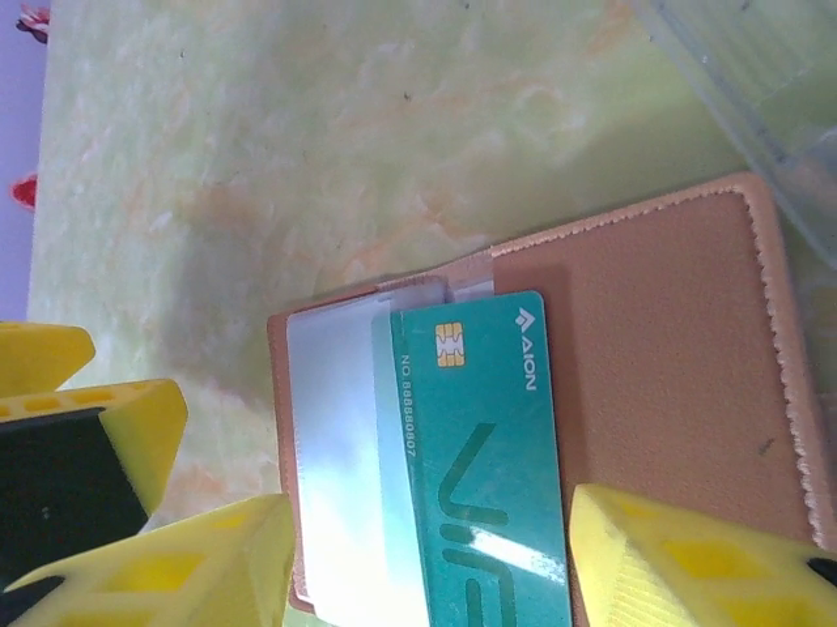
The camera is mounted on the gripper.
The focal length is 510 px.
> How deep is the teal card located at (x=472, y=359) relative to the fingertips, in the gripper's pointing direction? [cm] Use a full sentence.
Moving straight along its axis, the tool tip reaches the level of the teal card located at (x=472, y=359) after 4.0 centimeters.
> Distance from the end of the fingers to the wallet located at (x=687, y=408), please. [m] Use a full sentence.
Right now, the wallet located at (x=687, y=408) is 0.054 meters from the gripper tips.
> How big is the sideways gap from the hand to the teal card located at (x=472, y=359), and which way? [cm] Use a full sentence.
With respect to the gripper tips, the lateral displacement of the teal card located at (x=472, y=359) is 1.1 centimeters right.
